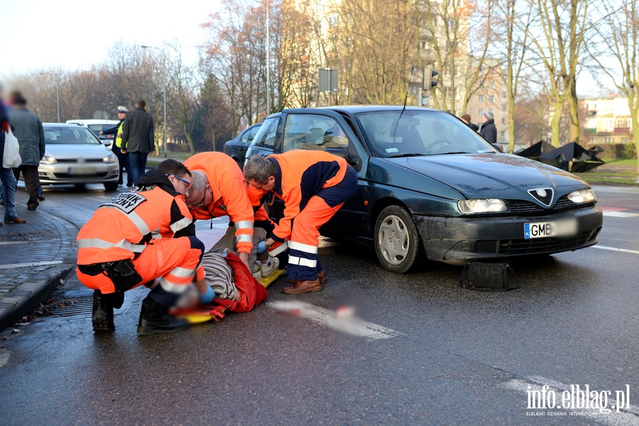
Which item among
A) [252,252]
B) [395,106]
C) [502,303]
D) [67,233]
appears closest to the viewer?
[502,303]

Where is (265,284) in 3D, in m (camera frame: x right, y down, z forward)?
(-0.49, 0.65, 5.76)

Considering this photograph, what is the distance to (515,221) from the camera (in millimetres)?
5402

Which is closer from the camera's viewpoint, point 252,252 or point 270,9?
point 252,252

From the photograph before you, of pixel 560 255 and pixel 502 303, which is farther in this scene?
pixel 560 255

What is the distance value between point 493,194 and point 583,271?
4.68ft

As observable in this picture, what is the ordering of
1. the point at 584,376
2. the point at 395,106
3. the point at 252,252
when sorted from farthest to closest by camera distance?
1. the point at 395,106
2. the point at 252,252
3. the point at 584,376

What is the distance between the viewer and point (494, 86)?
5359 cm

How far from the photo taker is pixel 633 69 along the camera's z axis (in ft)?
92.6

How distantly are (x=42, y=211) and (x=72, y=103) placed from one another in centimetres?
837

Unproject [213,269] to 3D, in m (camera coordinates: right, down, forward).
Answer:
(-0.81, 0.43, 4.88)

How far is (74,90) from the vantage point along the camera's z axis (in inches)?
157

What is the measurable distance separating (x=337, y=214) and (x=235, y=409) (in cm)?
378

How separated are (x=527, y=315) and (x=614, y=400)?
60.2 inches

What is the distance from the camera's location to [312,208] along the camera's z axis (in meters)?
5.66

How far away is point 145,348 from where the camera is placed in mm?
4227

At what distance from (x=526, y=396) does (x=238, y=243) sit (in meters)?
2.77

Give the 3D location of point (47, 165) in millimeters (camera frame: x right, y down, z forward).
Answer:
(-6235, -1100, 14625)

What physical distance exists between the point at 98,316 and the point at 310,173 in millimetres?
2154

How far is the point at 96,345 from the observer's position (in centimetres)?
432

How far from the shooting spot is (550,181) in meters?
5.78

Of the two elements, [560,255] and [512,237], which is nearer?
[512,237]

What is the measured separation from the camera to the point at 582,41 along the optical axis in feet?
92.4
